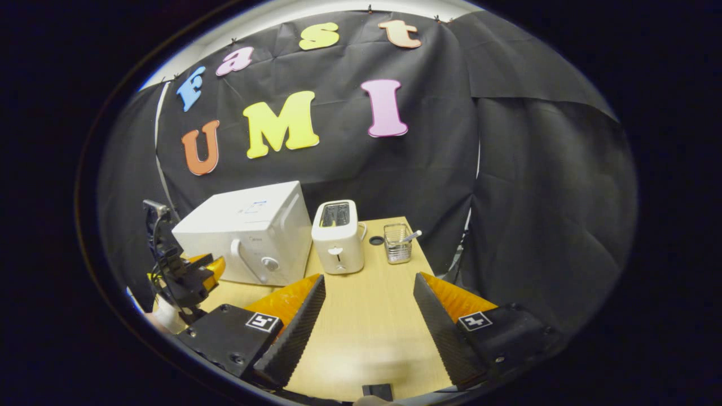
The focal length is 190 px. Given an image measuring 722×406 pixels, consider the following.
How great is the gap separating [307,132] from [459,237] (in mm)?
1107

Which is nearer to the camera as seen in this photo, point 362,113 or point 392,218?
point 362,113

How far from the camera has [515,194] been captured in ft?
1.837

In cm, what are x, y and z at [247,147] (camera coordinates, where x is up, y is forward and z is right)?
(33.6, 69.8, -55.8)

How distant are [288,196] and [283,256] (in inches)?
7.88

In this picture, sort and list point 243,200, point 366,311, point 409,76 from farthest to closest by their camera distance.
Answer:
point 409,76 → point 243,200 → point 366,311

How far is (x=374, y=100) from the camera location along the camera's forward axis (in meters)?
0.637

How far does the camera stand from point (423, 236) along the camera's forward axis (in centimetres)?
98.6

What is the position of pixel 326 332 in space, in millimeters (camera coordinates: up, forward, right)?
(-336, 326, -86)

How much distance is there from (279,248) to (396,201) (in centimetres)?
61.4

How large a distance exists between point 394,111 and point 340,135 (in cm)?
26.2

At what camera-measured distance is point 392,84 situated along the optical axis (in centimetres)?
59.9

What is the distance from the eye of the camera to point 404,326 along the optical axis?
1.086 ft

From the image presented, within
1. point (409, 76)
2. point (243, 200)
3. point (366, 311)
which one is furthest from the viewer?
point (409, 76)

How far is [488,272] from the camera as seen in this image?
0.780 metres

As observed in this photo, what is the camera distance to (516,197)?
55.3cm

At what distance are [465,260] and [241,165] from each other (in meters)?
1.475

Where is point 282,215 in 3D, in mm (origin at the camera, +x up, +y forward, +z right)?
(-20, 440, -210)

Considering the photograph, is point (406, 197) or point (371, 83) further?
point (406, 197)

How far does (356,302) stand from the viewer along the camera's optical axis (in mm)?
418

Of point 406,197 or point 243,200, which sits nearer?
point 243,200

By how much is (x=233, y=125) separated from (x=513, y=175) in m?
1.305

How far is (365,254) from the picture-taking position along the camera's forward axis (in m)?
0.605
